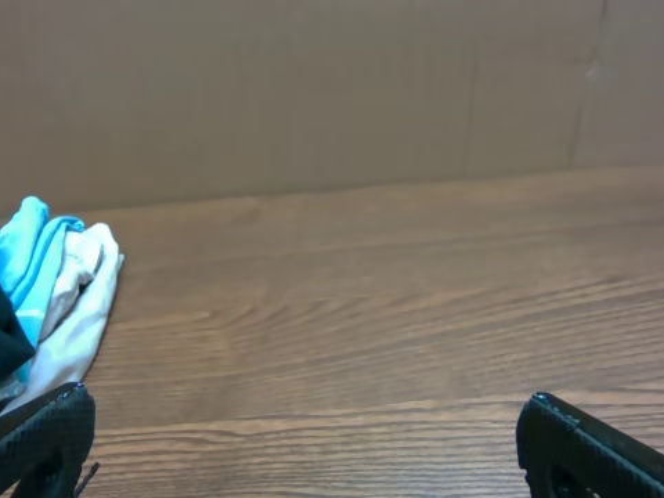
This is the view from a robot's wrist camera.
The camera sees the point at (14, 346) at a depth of 24.6 centimeters.
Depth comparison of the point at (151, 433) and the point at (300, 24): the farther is the point at (300, 24).
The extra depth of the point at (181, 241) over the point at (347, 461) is 25.1 centimeters.
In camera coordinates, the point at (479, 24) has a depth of 52.5 centimeters.
